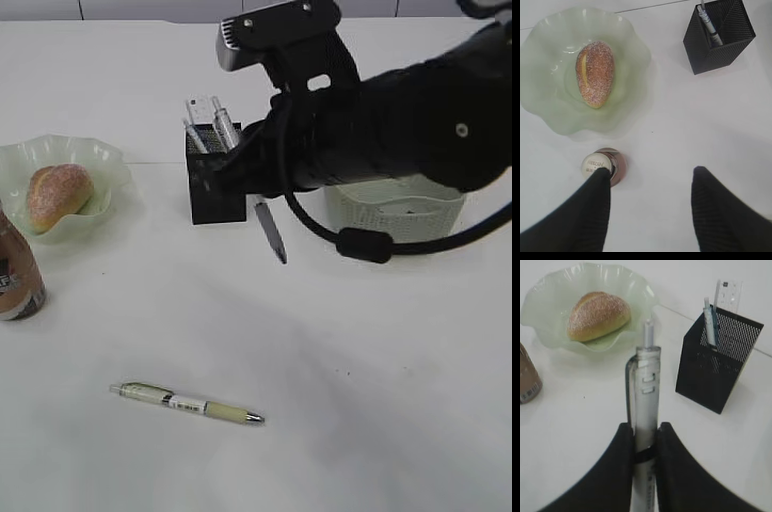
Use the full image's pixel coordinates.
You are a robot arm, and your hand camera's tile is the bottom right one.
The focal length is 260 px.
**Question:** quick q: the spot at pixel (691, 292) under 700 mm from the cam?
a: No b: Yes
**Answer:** b

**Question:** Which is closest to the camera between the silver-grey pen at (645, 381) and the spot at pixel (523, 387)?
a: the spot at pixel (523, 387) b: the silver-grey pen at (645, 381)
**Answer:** b

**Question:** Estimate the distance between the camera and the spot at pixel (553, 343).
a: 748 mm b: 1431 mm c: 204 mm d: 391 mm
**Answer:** d

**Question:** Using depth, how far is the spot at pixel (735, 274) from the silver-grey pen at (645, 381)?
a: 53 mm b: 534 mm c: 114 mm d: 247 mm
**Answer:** b

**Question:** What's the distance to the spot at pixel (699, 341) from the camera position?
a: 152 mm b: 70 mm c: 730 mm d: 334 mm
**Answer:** d

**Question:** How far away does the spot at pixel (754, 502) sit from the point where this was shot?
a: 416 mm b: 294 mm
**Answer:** b

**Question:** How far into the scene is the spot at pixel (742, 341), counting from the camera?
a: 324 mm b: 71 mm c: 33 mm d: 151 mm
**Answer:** a

